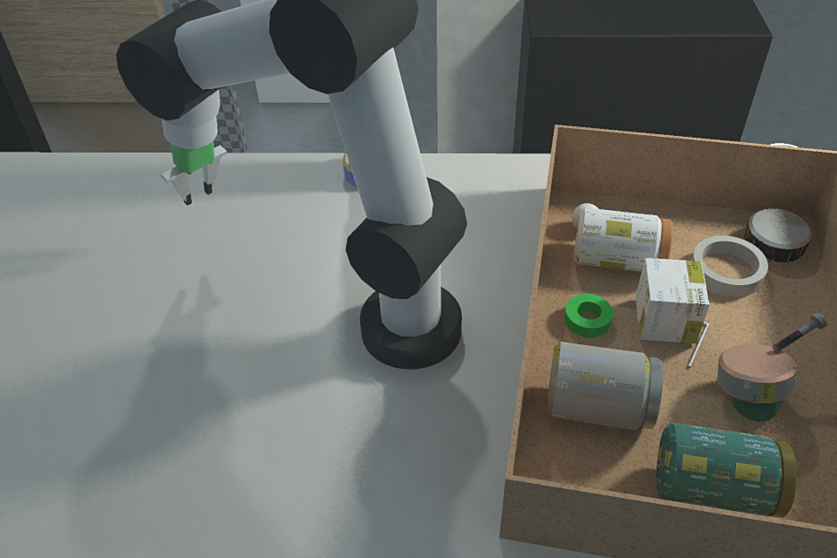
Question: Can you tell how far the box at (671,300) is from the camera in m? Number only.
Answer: 0.99

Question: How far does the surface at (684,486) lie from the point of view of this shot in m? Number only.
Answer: 0.83

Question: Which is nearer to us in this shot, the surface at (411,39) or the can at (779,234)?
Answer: can at (779,234)

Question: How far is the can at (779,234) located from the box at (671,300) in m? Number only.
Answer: 0.26

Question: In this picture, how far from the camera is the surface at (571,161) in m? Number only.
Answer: 1.22

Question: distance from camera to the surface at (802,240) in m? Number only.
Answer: 1.12

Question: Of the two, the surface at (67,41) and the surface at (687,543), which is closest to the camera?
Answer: surface at (687,543)

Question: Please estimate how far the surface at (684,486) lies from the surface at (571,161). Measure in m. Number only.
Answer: 0.56

